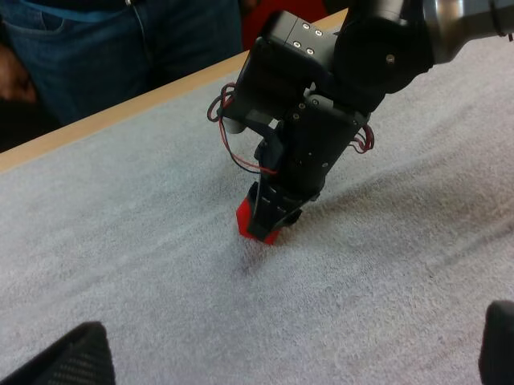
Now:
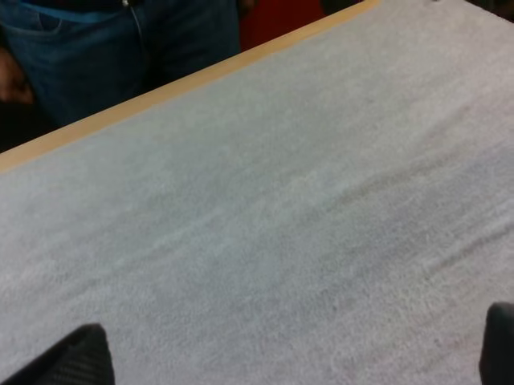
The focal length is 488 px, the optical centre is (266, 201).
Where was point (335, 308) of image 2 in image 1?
[338, 305]
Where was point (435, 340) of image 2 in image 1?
[439, 337]
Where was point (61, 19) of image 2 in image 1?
[64, 18]
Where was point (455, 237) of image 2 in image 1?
[459, 235]
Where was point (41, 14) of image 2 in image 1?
[44, 13]
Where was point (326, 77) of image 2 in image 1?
hidden
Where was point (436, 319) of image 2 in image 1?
[440, 316]
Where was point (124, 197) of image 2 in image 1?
[128, 195]
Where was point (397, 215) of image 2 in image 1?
[400, 213]
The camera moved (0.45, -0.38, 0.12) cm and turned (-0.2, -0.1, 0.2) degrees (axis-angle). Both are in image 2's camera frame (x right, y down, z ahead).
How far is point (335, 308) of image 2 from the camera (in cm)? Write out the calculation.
In image 1: (338, 305)
Lens distortion: small
With the camera's turn undone = (338, 305) rotated by (0.2, 0.1, -0.2) degrees = (339, 303)
Parallax in y = 303 − 308 = -5 px, too small to triangulate
Estimated depth ≈ 46.7 cm
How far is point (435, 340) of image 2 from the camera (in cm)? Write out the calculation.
In image 1: (439, 337)
Lens distortion: small
With the camera's turn undone = (439, 337) rotated by (0.2, 0.1, -0.2) degrees = (440, 335)
Parallax in x = 440 − 435 = 5 px, too small to triangulate
Estimated depth ≈ 43.8 cm
